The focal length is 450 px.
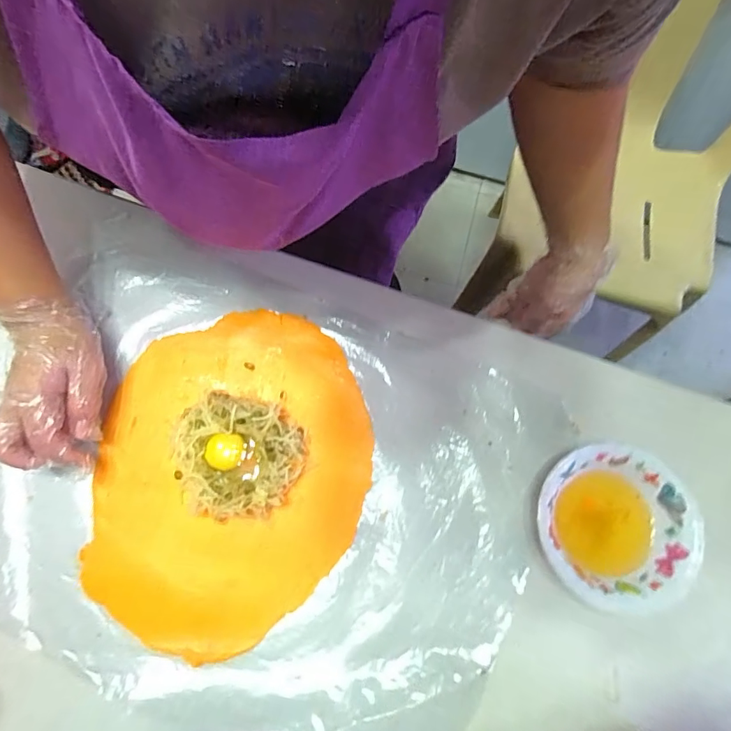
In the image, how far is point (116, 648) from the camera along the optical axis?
1.149 feet

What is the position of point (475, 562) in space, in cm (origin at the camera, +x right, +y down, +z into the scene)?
(9.0, 16.1, 36.7)

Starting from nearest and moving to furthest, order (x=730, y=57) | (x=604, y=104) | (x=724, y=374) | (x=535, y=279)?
(x=604, y=104) → (x=535, y=279) → (x=730, y=57) → (x=724, y=374)

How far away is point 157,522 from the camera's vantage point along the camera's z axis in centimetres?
37.2

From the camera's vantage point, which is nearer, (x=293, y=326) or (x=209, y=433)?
(x=209, y=433)

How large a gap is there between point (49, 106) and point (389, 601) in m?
0.39

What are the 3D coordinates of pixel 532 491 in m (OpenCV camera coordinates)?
(0.143, 0.108, 0.384)

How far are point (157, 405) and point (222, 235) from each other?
0.621 feet

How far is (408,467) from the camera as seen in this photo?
383mm

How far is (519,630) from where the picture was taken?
0.35 meters

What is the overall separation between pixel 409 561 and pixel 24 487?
1.079 feet

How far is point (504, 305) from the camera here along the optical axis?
0.53m

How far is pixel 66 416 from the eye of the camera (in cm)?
35.0

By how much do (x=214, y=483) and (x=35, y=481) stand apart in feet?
0.53

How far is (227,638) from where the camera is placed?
35.1cm

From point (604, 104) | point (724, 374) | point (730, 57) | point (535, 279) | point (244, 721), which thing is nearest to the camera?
point (244, 721)

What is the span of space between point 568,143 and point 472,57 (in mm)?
230

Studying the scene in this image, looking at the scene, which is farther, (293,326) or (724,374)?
(724,374)

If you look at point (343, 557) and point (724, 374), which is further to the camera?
point (724, 374)

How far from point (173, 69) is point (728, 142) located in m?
0.97

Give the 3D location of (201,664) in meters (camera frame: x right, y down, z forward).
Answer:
(-0.127, 0.232, 0.348)

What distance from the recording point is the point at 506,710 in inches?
13.25

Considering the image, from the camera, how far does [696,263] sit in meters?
0.80
